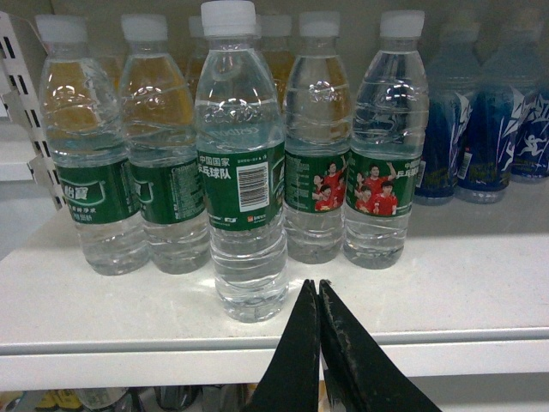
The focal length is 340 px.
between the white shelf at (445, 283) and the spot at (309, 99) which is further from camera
The white shelf at (445, 283) lies farther out.
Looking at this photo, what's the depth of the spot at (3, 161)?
It's about 50.0 cm away.
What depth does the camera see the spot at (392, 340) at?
The spot at (392, 340) sits about 27.0 cm away.
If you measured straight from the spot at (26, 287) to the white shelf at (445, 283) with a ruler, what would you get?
I'd say 39.2 cm.
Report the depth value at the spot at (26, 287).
I'd estimate 31.7 cm.
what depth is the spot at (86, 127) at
Close to 27.0 cm.
